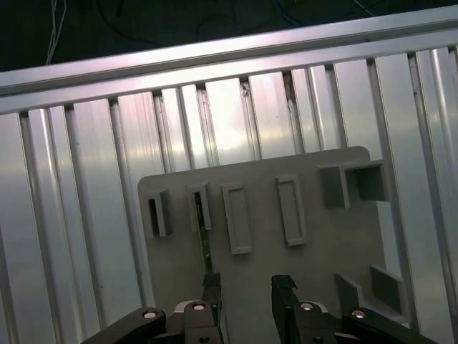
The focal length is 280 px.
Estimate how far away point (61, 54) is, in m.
1.052
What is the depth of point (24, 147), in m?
0.250
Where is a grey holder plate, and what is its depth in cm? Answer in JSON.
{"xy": [273, 223], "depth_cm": 24.6}
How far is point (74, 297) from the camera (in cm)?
24.9
